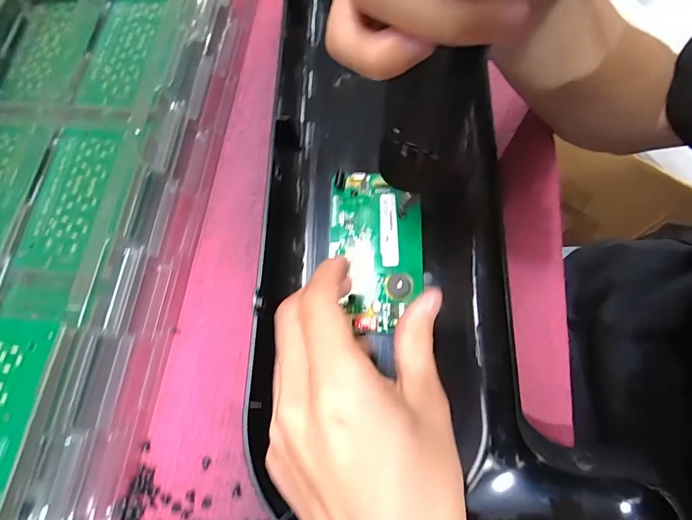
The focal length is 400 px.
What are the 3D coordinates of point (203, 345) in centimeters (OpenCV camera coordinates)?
(-9.2, 5.5, 25.9)

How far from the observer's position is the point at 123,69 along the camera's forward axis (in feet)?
0.931

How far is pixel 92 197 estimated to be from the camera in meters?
0.253

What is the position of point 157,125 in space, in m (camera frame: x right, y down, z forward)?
(-0.127, -0.091, 0.271)

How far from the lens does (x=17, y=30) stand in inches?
12.02

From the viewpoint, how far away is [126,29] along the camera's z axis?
295mm

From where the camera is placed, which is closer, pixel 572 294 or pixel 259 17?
pixel 259 17

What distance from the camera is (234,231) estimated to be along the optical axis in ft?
0.924

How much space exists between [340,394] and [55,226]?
0.218m

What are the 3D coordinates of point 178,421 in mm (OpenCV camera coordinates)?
(-103, 99, 246)

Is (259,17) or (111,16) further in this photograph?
(259,17)

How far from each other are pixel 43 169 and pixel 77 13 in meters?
0.132

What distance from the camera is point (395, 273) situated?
253 mm

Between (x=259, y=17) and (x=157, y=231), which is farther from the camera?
(x=259, y=17)

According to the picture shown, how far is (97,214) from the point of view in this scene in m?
0.250

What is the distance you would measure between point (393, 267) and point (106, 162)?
19.8 cm

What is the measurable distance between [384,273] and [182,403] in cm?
14.9

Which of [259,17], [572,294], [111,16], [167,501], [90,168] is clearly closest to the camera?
[167,501]

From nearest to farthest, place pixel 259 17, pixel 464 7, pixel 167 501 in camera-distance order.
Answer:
pixel 464 7 < pixel 167 501 < pixel 259 17

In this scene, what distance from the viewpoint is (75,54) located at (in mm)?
292

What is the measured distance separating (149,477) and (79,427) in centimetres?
5.9

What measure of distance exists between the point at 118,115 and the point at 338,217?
0.531 ft

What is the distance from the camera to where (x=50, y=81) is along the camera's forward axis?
0.287 metres
